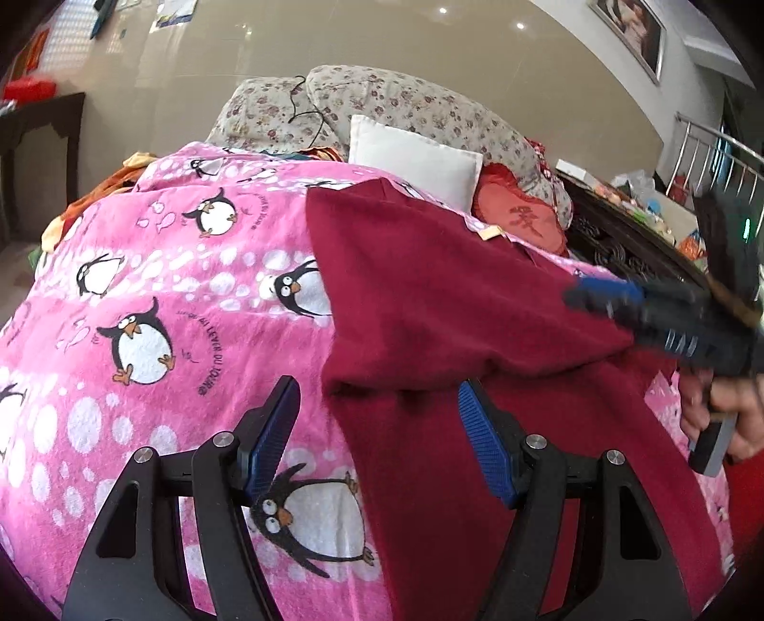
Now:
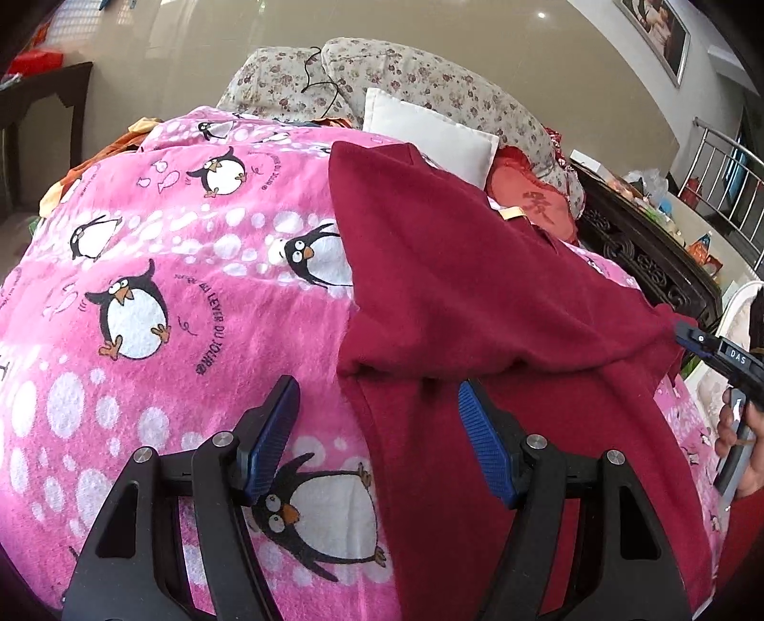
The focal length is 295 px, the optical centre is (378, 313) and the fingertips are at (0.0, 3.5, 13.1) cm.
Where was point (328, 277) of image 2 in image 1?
[314, 308]
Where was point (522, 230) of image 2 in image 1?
[500, 247]
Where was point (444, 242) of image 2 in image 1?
[417, 267]
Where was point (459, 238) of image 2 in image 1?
[432, 261]
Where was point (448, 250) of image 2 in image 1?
[421, 274]
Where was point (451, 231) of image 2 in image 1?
[425, 256]
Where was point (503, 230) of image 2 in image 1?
[479, 251]
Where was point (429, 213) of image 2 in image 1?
[402, 242]
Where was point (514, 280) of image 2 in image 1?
[491, 295]
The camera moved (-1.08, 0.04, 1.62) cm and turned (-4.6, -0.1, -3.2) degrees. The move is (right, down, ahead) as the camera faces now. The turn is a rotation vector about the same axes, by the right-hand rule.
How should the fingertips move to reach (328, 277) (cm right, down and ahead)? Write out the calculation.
In image 1: (314, 308)
Lens distortion: small
Corrected for the turn = (314, 308) rotated by (4.6, 0.1, 3.2) degrees = (315, 281)
Disparity in x = 315 - 328 = -13 px
Pixels from centre = 315 - 378 = -63 px
Depth = (focal length * move right - pixels from centre * move ahead) / disparity = (295 * (-1.08) - (-63) * 1.62) / (-13) = (-318.6 - (-102.06)) / (-13) = -216.54 / (-13) = 16.7 cm
Right of the camera = (x - centre x) * depth / focal length = (328 - 378) * 16.7 / 295 = -2.8 cm
Down from the camera = (y - centre y) * depth / focal length = (277 - 313) * 16.7 / 295 = -2.0 cm
Offset = (right, down, depth) - fingertips = (-2.8, -2.0, 16.7) - (0.0, 3.5, 13.1) = (-2.8, -5.5, 3.6) cm
If I closed now, would that point be between the fingertips? no
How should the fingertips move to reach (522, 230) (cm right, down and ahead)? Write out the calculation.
In image 1: (500, 247)
Lens distortion: too large to triangulate
Depth ~ 26.2 cm
Right of the camera ~ 14.3 cm
Down from the camera ~ -8.3 cm
Offset = (right, down, depth) - fingertips = (14.3, -8.3, 26.2) - (0.0, 3.5, 13.1) = (14.3, -11.8, 13.1) cm
If I closed now, would that point be between the fingertips? no
